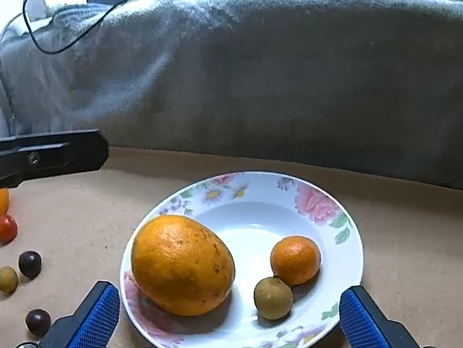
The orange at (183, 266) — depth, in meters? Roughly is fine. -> about 0.18 m
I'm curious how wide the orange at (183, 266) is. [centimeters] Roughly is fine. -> about 7 cm
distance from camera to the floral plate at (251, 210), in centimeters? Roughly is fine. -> about 28 cm
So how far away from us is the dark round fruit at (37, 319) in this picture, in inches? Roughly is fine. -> about 9 in
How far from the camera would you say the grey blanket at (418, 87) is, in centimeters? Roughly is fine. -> about 22 cm
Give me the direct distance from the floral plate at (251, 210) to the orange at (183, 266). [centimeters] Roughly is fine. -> about 11 cm
